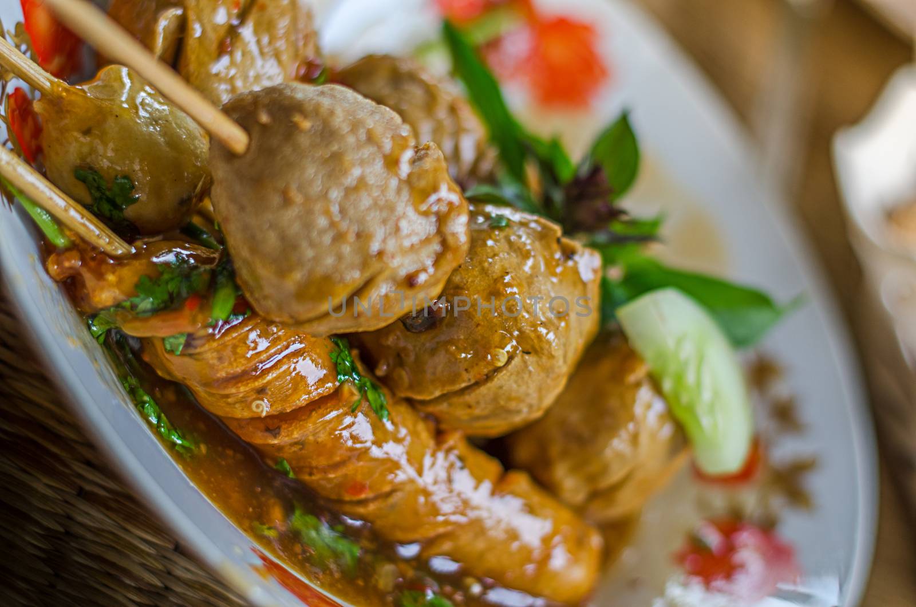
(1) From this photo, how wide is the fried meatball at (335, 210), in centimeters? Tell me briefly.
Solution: Something like 3.9 cm.
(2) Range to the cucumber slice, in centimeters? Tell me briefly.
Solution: The depth is 22.7 cm.
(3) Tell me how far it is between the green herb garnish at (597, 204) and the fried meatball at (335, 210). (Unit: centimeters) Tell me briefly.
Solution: They're about 7.5 cm apart.
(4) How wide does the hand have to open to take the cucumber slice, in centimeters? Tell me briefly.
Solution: Around 1.6 cm, I'd say.
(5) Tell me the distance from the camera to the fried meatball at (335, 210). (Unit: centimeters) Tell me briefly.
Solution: Around 15.9 cm.
